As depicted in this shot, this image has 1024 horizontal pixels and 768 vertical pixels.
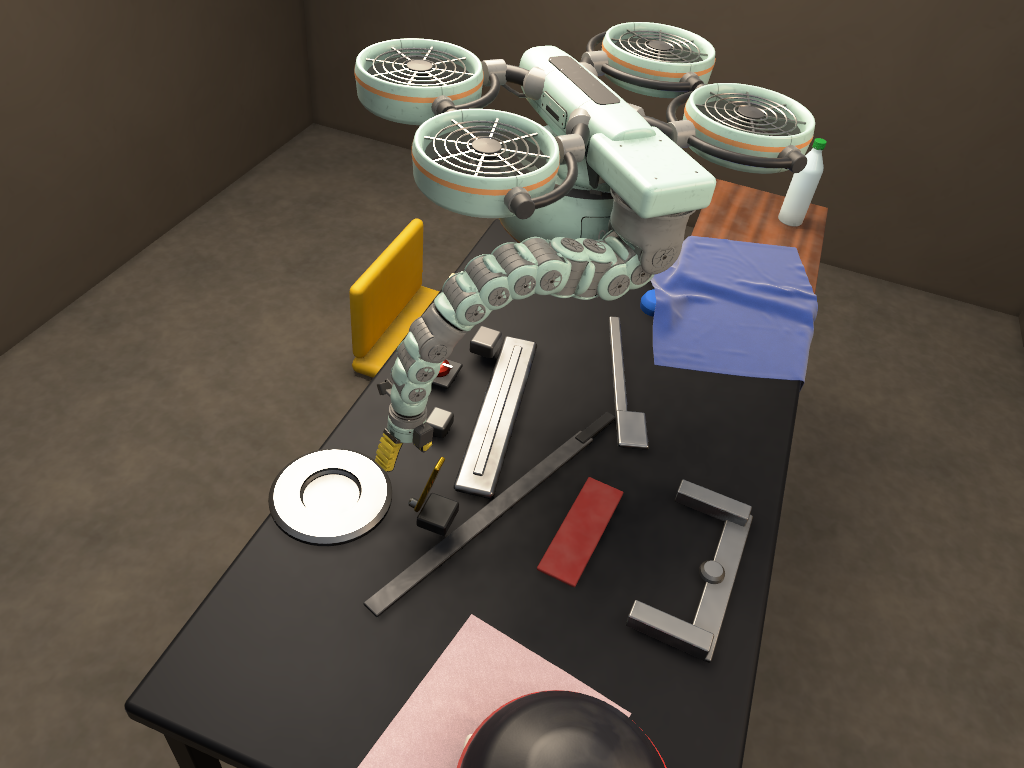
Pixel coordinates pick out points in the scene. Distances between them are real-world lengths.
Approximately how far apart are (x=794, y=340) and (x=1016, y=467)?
142.1 cm

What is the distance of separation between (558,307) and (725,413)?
51.9 cm

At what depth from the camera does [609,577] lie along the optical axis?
4.950ft

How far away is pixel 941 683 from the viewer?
7.358 ft

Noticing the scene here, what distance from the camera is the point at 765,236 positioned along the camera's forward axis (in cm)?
242.0

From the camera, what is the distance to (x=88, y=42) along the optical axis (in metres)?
2.75

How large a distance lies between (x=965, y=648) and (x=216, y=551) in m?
2.21

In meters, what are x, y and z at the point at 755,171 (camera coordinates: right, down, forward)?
(0.438, -0.382, 1.434)

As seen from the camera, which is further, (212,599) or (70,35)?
(70,35)

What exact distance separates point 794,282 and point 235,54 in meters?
2.65

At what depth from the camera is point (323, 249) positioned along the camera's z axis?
346.2 cm

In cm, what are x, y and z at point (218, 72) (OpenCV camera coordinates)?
(-126.7, -134.5, 343.9)

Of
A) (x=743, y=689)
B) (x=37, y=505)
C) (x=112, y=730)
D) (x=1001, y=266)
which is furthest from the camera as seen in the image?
(x=1001, y=266)

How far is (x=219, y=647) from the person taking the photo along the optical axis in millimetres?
1336

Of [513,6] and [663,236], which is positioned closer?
[663,236]

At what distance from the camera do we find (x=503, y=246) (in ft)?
4.34

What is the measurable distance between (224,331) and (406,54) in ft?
5.76

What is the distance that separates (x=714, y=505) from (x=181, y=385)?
197.9 cm

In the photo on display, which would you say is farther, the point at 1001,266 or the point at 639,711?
the point at 1001,266

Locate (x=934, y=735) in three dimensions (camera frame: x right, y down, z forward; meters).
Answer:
(1.130, 0.940, 2.130)

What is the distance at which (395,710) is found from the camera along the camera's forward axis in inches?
50.70

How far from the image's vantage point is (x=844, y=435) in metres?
2.93

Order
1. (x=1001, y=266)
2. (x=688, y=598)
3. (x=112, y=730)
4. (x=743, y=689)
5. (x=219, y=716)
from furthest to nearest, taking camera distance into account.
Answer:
(x=1001, y=266) → (x=112, y=730) → (x=688, y=598) → (x=743, y=689) → (x=219, y=716)
